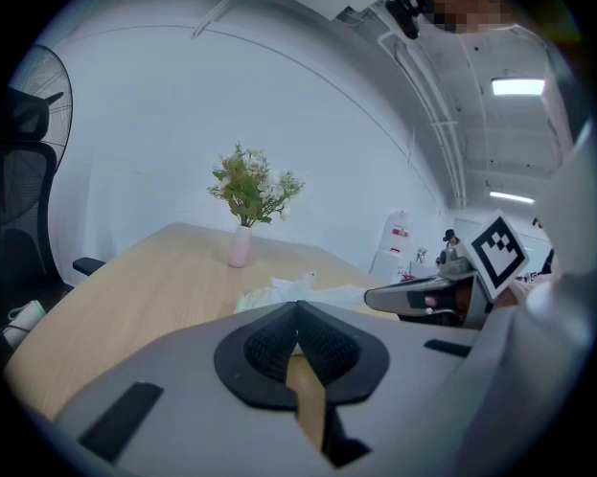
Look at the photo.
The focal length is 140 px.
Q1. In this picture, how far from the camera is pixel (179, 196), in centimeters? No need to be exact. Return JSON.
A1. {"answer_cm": 63}

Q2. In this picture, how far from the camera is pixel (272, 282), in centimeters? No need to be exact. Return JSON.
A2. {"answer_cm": 26}

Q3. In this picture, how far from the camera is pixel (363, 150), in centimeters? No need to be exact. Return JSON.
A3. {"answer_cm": 113}

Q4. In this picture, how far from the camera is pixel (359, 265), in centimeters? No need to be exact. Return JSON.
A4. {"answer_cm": 148}

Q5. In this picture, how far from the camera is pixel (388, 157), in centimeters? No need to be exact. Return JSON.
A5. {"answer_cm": 133}

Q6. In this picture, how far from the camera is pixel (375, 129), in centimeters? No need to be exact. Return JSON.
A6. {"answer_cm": 115}

